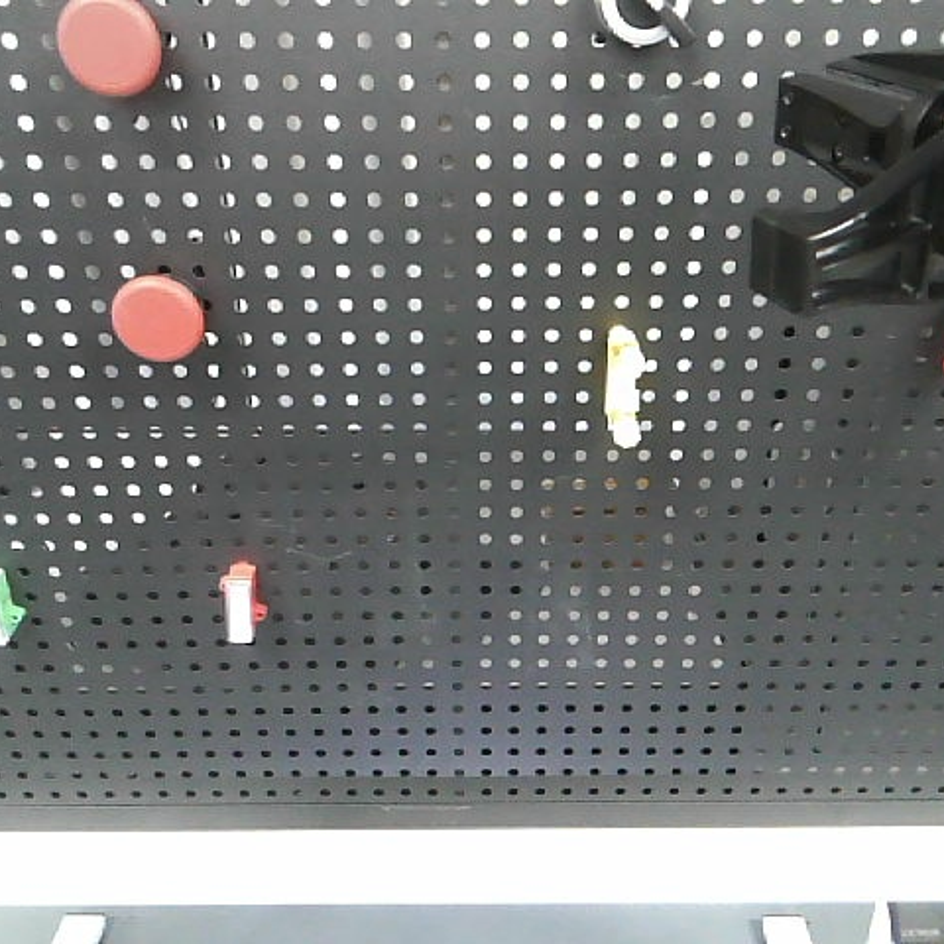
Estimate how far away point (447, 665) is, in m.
0.531
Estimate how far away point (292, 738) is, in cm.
55.3
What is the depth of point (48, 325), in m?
0.446
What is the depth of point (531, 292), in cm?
44.0
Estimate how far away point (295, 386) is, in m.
0.457
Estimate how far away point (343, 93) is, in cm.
40.2
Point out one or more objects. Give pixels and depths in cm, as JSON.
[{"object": "black perforated pegboard panel", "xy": [311, 415], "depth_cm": 46.4}]
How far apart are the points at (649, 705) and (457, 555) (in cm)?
14.4
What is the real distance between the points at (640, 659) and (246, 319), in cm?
27.2
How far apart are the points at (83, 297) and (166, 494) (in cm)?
10.2
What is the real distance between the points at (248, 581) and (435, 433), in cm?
12.4
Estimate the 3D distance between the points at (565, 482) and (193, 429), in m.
0.183
